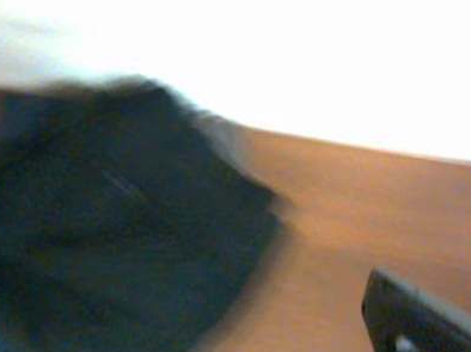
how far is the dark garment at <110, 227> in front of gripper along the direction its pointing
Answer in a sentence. The dark garment at <110, 227> lies ahead of the gripper tips, along the gripper axis, by 25.4 centimeters.
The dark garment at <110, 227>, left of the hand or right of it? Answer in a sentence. Relative to my fingers, the dark garment at <110, 227> is on my left.
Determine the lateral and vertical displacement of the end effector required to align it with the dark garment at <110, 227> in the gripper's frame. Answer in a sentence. Aligning the claw with the dark garment at <110, 227> in the gripper's frame takes 7.0 centimeters to the left and 16.9 centimeters down.
